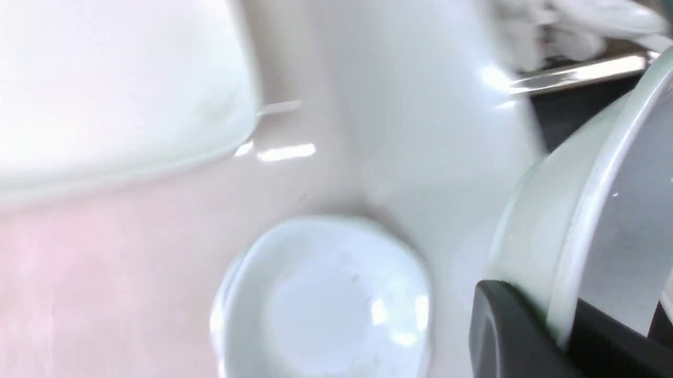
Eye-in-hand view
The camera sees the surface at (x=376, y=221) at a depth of 33 centimeters.
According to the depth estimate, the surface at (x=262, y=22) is 33 centimeters from the camera.
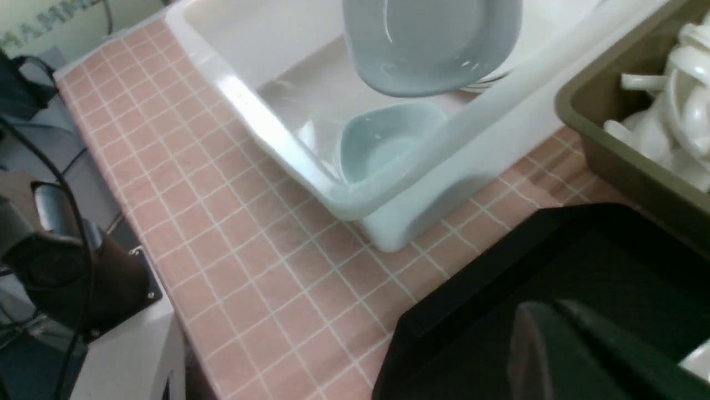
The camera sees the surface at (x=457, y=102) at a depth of 61 centimeters.
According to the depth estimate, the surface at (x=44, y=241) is 43 centimeters from the camera.
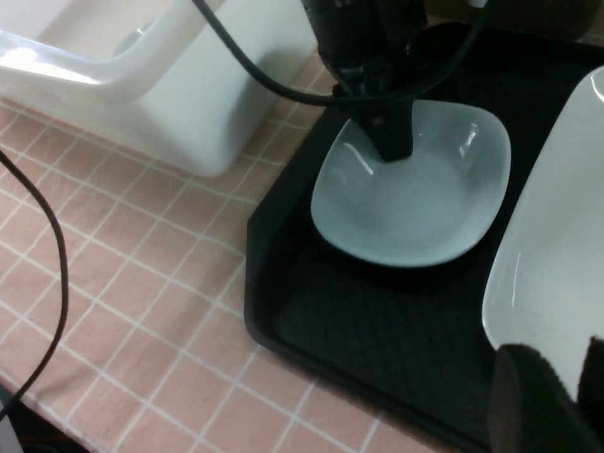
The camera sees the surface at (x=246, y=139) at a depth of 48 centimeters.
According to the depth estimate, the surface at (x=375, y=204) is 40 centimeters from the camera.
